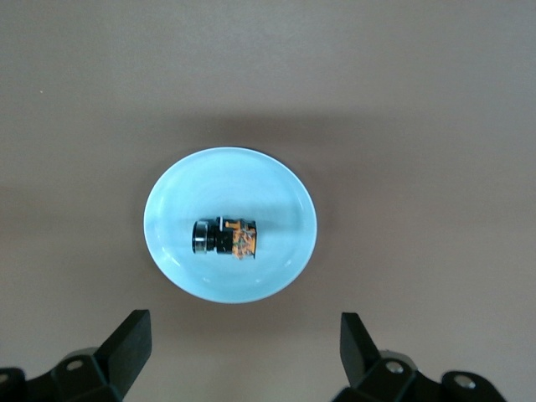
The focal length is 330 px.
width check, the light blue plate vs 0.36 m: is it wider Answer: No
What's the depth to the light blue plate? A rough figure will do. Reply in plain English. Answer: Looks like 0.35 m.
